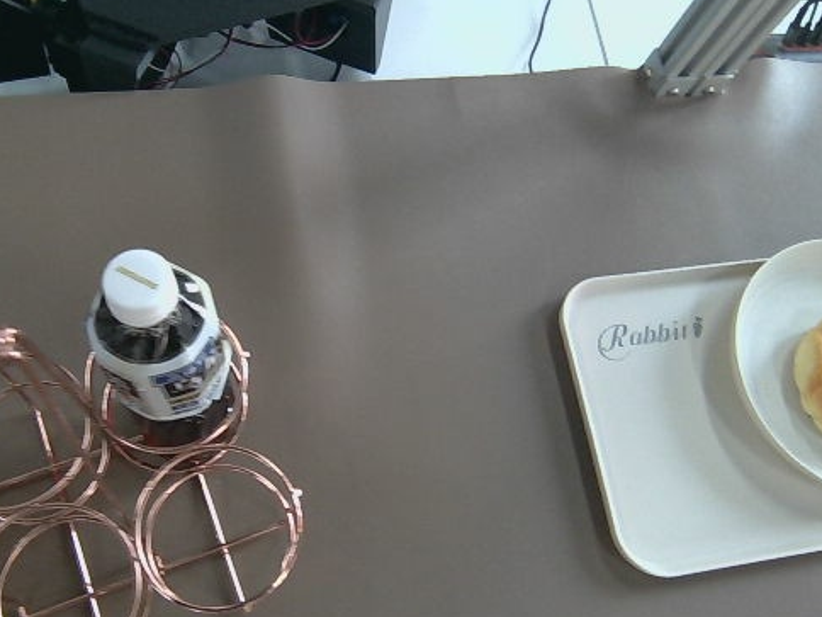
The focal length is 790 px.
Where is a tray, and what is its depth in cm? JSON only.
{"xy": [702, 495], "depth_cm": 55.9}
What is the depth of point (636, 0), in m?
0.79
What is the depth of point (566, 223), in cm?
61.8
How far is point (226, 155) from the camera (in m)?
0.61
